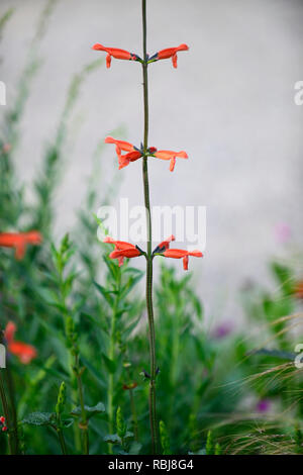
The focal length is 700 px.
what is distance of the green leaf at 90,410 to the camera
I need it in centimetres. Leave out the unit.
53.9

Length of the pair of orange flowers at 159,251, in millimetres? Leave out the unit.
76

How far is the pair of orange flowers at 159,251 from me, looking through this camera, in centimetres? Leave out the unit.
54.0

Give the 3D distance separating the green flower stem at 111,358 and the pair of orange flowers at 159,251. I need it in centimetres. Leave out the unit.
13.1

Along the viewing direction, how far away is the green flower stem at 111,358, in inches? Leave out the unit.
24.4

